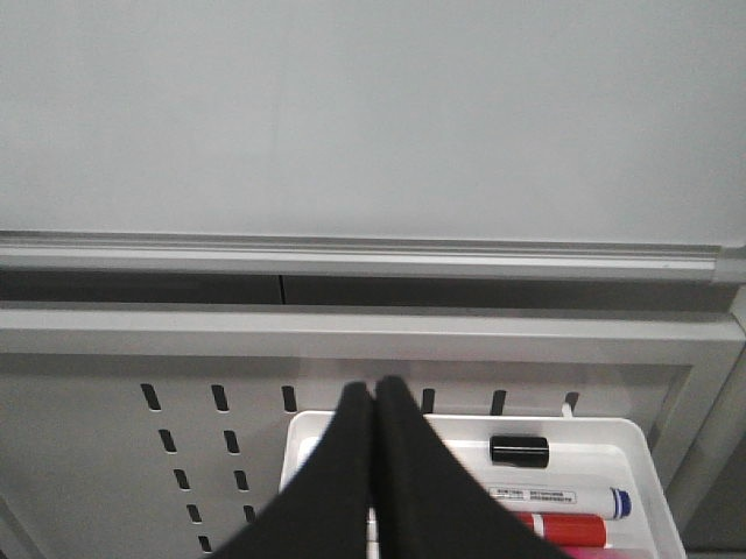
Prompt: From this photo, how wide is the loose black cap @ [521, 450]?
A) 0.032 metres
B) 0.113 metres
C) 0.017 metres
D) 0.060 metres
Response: C)

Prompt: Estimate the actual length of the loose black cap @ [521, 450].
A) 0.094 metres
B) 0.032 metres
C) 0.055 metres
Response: B)

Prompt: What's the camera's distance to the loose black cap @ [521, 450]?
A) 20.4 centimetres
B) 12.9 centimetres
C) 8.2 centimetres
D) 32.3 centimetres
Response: D)

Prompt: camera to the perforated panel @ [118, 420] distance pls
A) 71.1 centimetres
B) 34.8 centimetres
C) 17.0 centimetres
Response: B)

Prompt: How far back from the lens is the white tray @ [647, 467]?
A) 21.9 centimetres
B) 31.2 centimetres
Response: B)

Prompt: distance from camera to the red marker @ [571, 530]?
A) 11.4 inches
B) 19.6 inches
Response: A)

